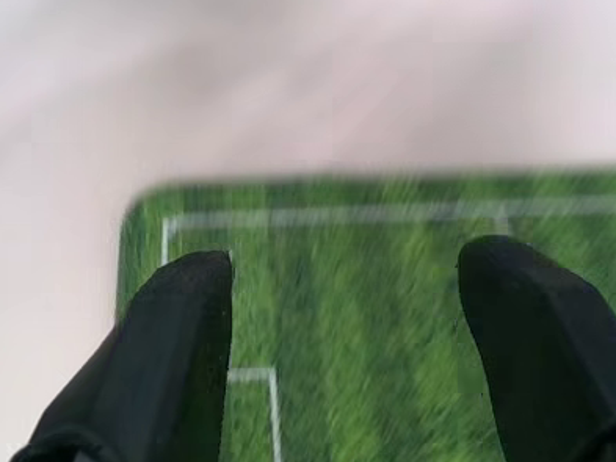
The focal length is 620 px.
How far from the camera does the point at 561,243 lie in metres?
0.195

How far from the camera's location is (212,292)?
0.264 feet

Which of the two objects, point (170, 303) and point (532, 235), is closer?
point (170, 303)

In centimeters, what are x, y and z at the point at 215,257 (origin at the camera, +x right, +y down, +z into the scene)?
(-1.3, 0.4, 9.1)

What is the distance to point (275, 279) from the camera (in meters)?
0.185

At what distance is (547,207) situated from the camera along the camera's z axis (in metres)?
0.202

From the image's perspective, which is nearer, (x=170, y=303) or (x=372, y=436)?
(x=170, y=303)

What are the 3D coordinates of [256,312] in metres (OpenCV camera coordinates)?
(-0.015, 0.024, 0.180)

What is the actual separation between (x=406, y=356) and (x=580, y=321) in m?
0.111

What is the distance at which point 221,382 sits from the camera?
0.090 metres

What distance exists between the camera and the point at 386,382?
17.1 cm

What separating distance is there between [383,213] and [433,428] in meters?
0.067

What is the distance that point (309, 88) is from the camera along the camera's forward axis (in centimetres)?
22.7

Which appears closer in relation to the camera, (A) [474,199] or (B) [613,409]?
(B) [613,409]

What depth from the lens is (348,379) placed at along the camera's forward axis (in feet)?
0.563

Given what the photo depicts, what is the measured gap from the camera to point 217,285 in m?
0.083

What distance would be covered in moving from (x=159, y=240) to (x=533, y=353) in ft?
0.440

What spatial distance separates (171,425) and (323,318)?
12.1 centimetres

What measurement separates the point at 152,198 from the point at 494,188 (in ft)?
0.365

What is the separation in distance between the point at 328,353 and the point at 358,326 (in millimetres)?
12

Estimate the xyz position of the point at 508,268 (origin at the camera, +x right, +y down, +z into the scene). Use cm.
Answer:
(2.6, 0.5, 8.0)
